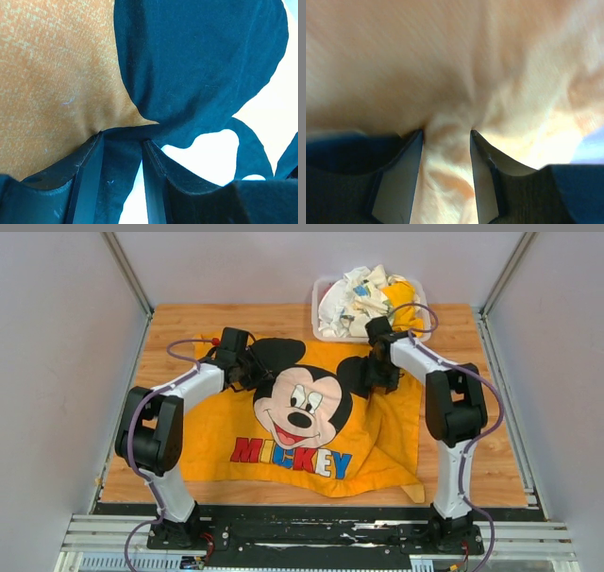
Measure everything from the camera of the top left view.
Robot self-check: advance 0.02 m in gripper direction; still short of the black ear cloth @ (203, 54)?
Yes.
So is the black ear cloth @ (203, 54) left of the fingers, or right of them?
Right.
